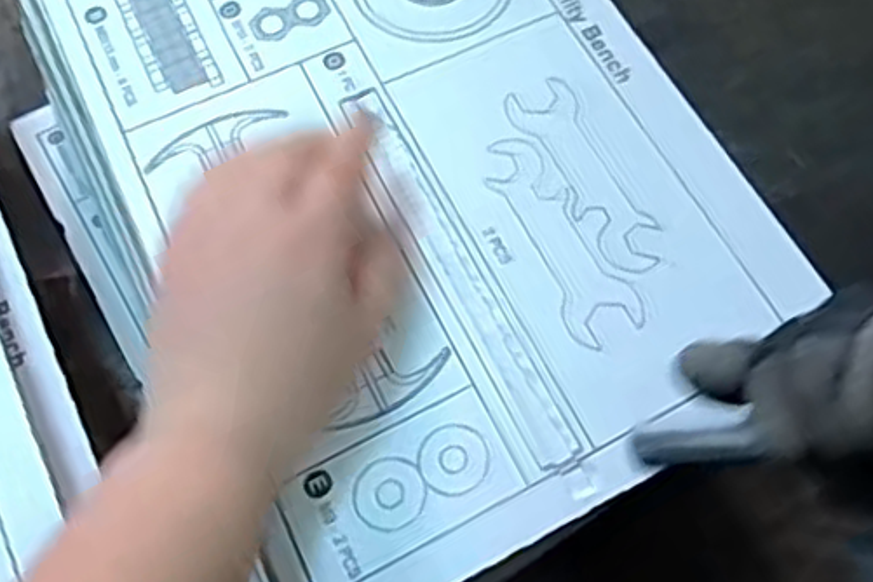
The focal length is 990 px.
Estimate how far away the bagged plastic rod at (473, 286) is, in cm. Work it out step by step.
Endpoints: (372, 91), (518, 454)
Real size ~ 15.0 cm
Apparent size = sqrt((518 - 372)**2 + (454 - 91)**2) = 391 px
Distance from the camera = focal length * real size / apparent size = 990 * 15.0 / 391 = 38.0 cm
